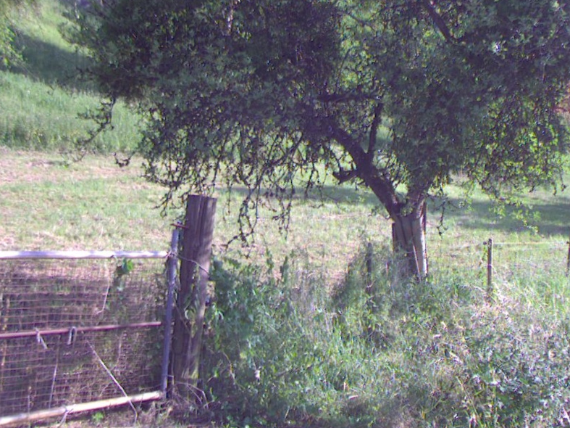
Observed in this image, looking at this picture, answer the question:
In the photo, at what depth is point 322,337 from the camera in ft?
20.7

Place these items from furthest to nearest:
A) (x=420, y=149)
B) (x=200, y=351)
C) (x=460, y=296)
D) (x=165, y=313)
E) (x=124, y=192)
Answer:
(x=124, y=192), (x=460, y=296), (x=420, y=149), (x=200, y=351), (x=165, y=313)

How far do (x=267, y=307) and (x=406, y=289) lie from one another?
3.27m

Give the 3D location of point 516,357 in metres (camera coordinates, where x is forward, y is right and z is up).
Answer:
(5.52, 1.74, -1.05)

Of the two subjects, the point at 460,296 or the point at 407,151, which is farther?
the point at 460,296

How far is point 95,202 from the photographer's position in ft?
58.6

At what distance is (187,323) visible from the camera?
5649 mm

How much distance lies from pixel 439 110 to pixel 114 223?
387 inches

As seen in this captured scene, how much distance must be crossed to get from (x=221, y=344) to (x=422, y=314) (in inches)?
97.2

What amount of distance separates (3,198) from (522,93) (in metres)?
12.1

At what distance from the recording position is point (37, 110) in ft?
90.7

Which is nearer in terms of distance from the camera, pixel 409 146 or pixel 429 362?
pixel 429 362

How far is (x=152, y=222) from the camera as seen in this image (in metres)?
16.1

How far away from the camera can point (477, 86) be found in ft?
22.0

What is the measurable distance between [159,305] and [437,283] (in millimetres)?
4535

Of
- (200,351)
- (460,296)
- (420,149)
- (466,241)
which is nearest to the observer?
(200,351)

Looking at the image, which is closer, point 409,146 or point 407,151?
point 407,151

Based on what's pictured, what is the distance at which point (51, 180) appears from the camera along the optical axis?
1933cm

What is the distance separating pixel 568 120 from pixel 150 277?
6.90 meters

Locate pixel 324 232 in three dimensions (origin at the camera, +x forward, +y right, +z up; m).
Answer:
(17.49, 0.92, -0.44)

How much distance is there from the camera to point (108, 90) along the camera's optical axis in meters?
10.4

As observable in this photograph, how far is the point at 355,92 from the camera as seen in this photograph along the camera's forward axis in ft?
27.3

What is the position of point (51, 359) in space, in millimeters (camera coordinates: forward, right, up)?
(6656, -2231, -1330)
